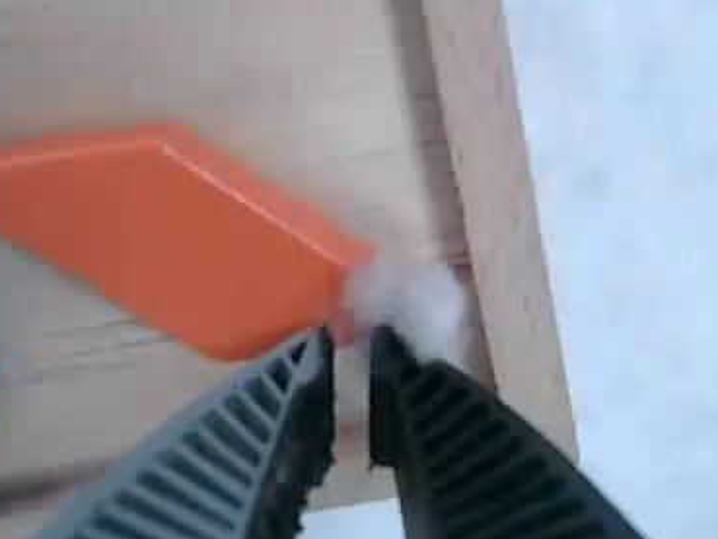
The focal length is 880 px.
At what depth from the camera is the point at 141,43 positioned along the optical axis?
0.118 m

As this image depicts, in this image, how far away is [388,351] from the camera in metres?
0.120

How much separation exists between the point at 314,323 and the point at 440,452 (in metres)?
0.033

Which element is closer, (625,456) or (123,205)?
(123,205)

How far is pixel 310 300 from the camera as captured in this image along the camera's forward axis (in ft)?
0.418

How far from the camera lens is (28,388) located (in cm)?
14.2

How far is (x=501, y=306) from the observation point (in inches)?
5.08

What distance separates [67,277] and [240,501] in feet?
0.179

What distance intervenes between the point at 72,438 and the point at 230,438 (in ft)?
0.171

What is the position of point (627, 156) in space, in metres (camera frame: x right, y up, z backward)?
(0.039, 0.016, -0.125)

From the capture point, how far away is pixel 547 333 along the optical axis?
0.130 m

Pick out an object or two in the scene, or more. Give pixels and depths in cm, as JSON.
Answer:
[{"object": "orange parallelogram", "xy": [154, 232], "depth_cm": 12.3}, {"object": "tray", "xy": [446, 30], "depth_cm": 11.2}]

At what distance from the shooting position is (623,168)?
0.412ft

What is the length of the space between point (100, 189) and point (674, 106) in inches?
3.17

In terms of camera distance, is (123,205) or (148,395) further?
(148,395)

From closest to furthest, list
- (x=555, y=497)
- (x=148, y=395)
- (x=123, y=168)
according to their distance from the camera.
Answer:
1. (x=555, y=497)
2. (x=123, y=168)
3. (x=148, y=395)

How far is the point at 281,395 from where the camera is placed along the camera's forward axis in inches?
4.34

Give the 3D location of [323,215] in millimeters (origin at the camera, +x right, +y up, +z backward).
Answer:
(-5, 8, -128)
